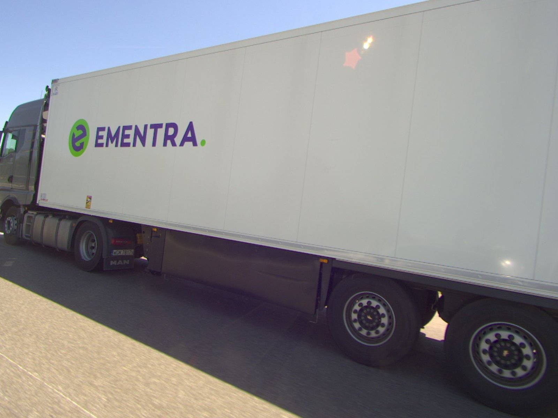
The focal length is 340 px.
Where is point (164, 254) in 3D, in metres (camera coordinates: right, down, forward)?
(-2.15, 0.82, 6.35)

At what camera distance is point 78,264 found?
7.44 m

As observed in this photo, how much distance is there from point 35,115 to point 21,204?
218 cm

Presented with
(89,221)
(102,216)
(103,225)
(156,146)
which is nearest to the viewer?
(156,146)

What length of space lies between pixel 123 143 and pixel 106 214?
1331mm

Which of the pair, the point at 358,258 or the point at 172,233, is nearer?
the point at 358,258

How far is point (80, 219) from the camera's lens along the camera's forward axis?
785cm

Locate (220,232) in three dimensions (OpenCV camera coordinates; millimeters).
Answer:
(-861, 338, 4992)

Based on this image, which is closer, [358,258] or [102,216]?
[358,258]

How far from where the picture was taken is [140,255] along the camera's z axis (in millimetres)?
5901

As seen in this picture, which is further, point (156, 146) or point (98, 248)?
point (98, 248)

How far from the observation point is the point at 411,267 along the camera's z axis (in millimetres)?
3688

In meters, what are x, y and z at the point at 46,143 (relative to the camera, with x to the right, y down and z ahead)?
(-5.50, -1.49, 7.94)

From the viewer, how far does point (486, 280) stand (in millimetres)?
3360

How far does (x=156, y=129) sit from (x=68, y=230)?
3172 millimetres

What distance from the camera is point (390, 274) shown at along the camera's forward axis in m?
3.83

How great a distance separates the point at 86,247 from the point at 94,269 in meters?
0.62

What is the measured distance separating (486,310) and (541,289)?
1.98 meters

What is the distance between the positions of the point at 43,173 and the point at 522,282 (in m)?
9.23

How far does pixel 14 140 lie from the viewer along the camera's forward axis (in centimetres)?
854

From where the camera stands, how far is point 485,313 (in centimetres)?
494

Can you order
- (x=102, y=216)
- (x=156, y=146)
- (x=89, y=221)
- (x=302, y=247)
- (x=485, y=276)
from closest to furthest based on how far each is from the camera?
1. (x=485, y=276)
2. (x=302, y=247)
3. (x=156, y=146)
4. (x=102, y=216)
5. (x=89, y=221)

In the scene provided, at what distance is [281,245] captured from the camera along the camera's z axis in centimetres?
448
